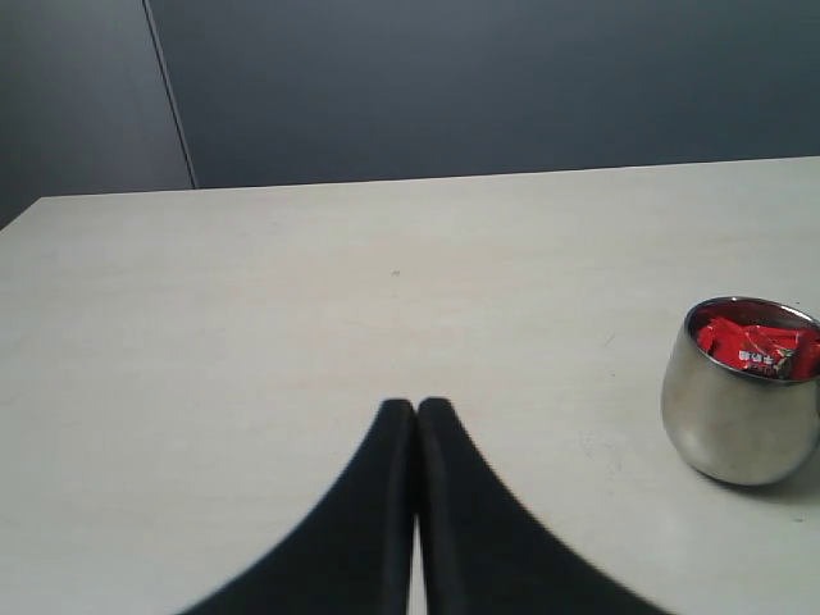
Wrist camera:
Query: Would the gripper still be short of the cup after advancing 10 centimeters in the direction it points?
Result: yes
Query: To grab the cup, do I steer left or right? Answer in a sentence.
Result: To line up with the cup, the gripper must shift right.
